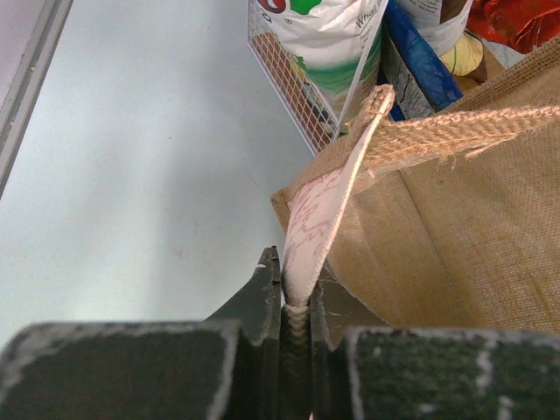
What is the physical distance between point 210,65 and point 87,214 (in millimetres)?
219

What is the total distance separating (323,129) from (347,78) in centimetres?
6.2

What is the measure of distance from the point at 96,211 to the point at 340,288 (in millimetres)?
331

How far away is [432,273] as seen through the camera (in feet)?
1.141

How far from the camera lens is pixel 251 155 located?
407mm

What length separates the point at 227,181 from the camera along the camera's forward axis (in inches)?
15.50

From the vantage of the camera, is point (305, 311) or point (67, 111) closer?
point (305, 311)

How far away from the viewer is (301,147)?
1.363ft

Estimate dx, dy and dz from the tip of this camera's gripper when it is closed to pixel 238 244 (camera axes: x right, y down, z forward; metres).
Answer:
(-0.048, 0.014, 0.220)

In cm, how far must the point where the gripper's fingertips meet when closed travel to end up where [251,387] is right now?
10.2

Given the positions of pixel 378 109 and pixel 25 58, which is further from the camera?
pixel 25 58

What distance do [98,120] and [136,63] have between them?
0.085 meters

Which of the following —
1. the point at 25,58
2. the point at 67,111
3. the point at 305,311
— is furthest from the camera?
the point at 25,58

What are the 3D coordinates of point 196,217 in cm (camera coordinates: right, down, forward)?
(-8.2, 0.7, 37.6)

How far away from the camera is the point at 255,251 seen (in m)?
0.367

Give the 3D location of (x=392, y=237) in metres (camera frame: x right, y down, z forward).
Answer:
(0.110, 0.027, 0.362)

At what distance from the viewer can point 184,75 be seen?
17.38 inches

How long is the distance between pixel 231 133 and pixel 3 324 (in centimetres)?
26.9

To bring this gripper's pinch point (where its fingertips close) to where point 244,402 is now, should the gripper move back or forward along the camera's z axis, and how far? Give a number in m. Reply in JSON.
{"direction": "back", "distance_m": 0.106}

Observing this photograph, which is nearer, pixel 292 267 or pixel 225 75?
pixel 292 267

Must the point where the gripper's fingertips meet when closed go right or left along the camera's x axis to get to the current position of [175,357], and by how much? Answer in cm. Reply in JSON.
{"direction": "left", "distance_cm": 1.7}

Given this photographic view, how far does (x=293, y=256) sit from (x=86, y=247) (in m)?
0.307

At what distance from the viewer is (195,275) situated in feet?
1.164

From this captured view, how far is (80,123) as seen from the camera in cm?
40.7

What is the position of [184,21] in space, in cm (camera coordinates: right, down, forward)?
(-11.8, -23.5, 47.4)

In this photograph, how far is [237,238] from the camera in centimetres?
37.1

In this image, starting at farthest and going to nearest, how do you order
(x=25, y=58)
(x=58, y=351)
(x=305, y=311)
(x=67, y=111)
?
(x=25, y=58) → (x=67, y=111) → (x=305, y=311) → (x=58, y=351)
